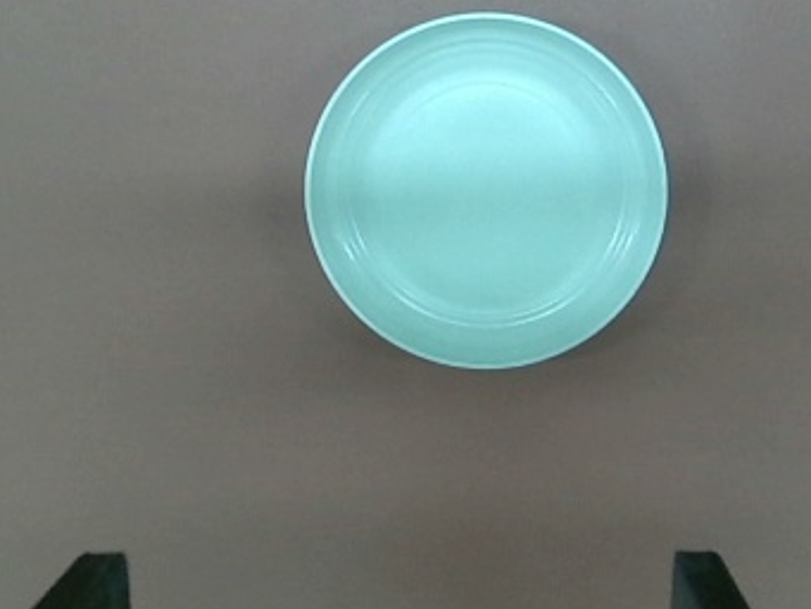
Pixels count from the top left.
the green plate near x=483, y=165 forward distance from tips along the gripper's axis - 361 millimeters
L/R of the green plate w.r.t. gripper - right
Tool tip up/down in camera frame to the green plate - up
